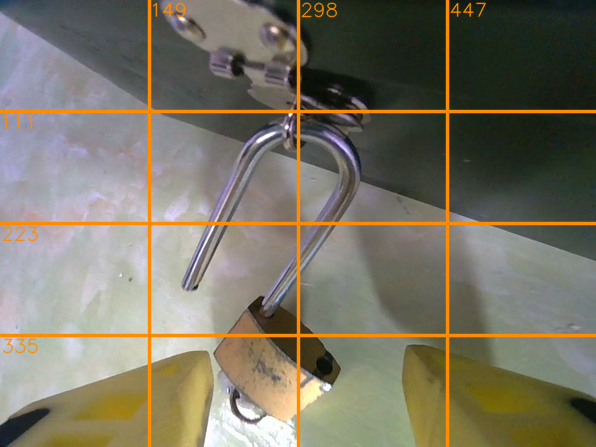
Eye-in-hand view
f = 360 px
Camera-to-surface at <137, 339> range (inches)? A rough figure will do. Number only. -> 6
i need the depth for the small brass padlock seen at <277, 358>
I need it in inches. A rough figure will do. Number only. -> 4
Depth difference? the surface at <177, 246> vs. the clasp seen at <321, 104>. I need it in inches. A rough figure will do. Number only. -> 3
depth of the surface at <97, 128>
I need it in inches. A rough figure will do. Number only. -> 7
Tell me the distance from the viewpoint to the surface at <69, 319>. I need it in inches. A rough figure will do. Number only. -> 6
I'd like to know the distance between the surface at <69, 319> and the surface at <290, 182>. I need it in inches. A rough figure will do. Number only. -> 5
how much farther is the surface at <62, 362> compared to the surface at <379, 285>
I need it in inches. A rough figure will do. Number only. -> 2
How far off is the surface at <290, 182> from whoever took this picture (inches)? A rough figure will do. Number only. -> 5
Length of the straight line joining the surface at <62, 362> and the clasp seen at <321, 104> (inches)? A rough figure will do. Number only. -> 7
